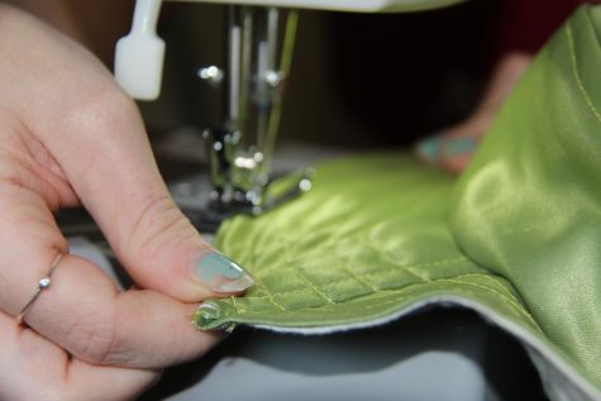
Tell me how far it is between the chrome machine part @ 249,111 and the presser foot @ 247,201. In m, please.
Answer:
0.031 metres.
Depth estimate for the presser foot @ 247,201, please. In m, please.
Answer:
0.380 metres.
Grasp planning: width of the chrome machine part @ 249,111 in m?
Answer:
0.017 metres.
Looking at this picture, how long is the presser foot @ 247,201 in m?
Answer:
0.041 metres.
